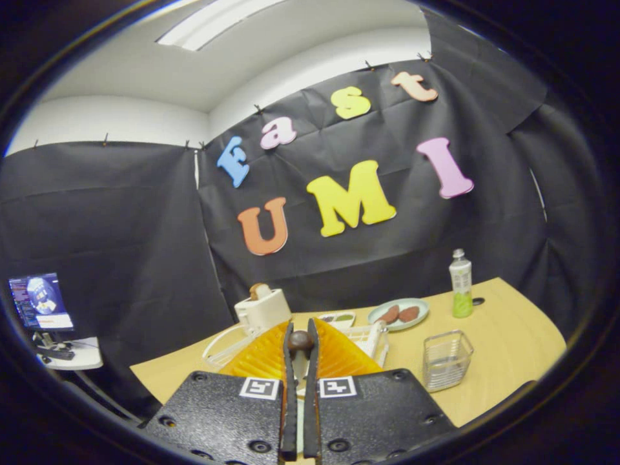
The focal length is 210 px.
Tell me how far into the scene the green bottle sits, measured from the camera. I need it in cm.

41.8 cm

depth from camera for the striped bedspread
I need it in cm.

no striped bedspread in this image

Please tell me the depth of pixel (462, 226) as seen from the camera. I need it in cm.

65.8 cm

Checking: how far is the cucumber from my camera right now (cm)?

no cucumber visible

Any white toaster in view? Answer yes or no.

yes

